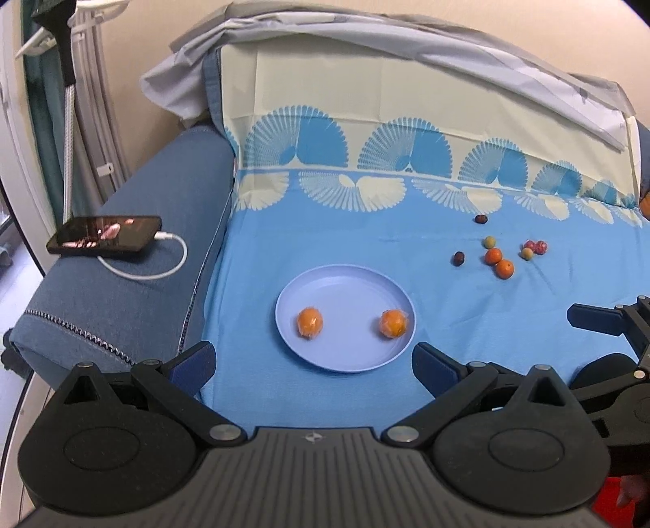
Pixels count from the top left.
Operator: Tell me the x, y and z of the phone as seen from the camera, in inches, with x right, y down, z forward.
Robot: -9.5, -1.6, 12.0
